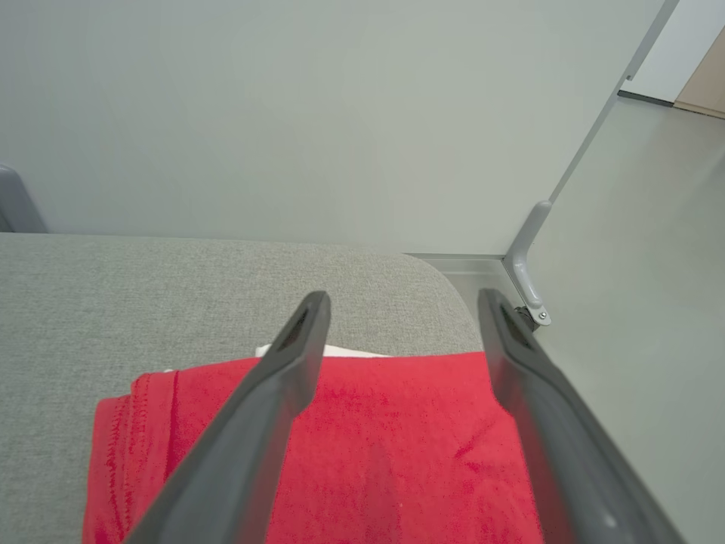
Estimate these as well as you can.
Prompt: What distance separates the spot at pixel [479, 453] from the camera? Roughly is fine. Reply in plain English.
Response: In this image, the depth of the spot at pixel [479, 453] is roughly 18 centimetres.

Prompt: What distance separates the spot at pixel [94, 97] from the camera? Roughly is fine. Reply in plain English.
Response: In this image, the depth of the spot at pixel [94, 97] is roughly 53 centimetres.

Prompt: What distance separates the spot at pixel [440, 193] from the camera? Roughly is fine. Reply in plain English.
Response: In this image, the depth of the spot at pixel [440, 193] is roughly 73 centimetres.

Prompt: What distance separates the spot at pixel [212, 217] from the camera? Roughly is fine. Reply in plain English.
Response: In this image, the depth of the spot at pixel [212, 217] is roughly 70 centimetres.

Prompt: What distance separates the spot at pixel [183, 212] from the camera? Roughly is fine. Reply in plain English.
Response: In this image, the depth of the spot at pixel [183, 212] is roughly 68 centimetres.

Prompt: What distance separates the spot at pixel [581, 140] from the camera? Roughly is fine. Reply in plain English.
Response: In this image, the depth of the spot at pixel [581, 140] is roughly 68 centimetres.

